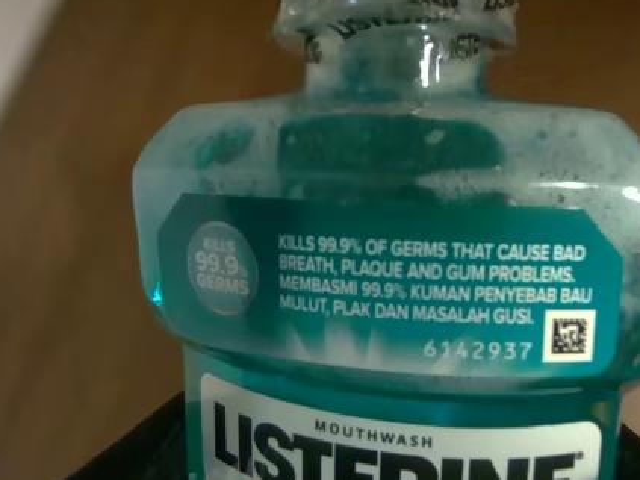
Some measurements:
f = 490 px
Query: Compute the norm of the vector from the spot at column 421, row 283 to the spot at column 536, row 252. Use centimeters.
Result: 1.6 centimeters.
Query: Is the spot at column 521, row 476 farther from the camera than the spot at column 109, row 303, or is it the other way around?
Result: The spot at column 109, row 303.
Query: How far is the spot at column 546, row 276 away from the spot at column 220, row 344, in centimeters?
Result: 4.8 centimeters.
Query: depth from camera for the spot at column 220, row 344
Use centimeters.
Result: 7.6 centimeters.
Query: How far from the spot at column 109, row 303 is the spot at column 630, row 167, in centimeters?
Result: 27.4 centimeters.
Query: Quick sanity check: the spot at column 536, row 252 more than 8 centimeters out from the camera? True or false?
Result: False.
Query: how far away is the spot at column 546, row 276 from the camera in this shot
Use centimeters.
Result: 6.3 centimeters.
